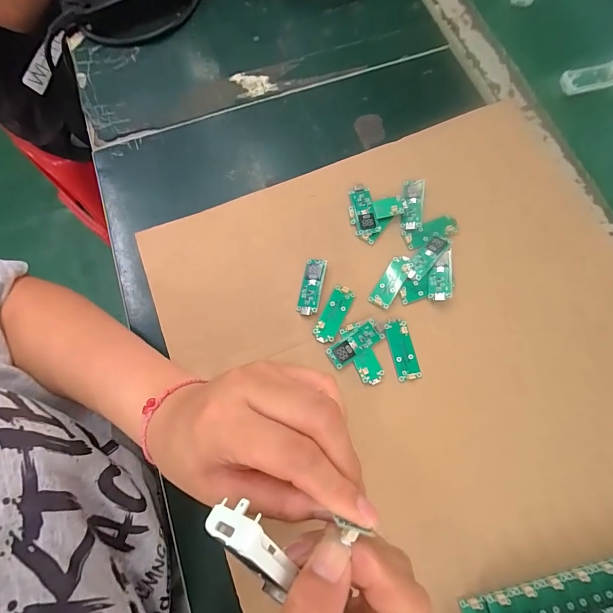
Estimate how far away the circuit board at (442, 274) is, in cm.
30.1
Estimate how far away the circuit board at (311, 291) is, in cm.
30.6
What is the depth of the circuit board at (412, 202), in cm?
32.5
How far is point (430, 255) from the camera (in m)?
0.31
